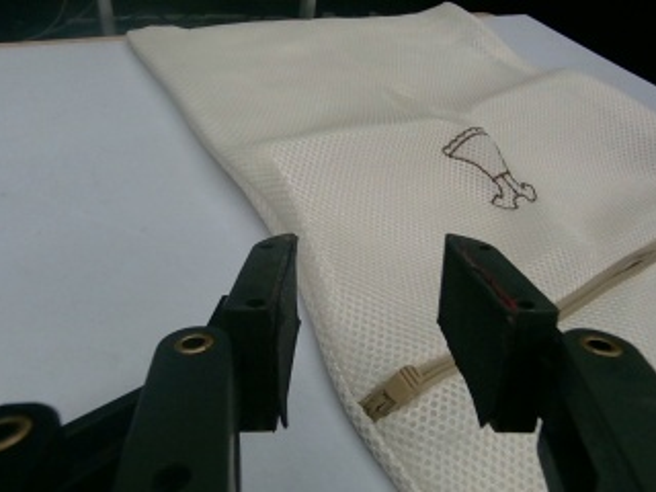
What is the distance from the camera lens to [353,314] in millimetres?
222

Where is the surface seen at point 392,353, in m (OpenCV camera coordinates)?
(0.031, 0.052, 0.213)

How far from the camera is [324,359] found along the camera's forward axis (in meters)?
0.212

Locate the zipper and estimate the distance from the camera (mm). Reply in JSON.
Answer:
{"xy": [394, 392], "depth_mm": 197}

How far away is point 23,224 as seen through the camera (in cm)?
23.4

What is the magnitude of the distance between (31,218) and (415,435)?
0.224 meters

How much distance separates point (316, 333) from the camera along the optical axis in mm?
220

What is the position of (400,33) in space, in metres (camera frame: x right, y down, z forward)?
(0.082, -0.239, 0.497)

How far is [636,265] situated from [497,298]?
273 mm

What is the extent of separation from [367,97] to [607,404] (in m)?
0.366

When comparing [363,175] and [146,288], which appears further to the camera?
[363,175]

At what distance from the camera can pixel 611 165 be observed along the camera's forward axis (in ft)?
1.235

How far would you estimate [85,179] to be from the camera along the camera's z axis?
10.40 inches

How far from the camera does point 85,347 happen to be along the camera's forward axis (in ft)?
0.643

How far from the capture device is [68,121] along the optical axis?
0.974 feet

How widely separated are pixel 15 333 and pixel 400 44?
44.5 cm

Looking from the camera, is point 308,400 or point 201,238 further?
point 201,238

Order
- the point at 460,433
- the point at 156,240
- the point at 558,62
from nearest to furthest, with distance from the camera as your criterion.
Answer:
the point at 460,433
the point at 156,240
the point at 558,62
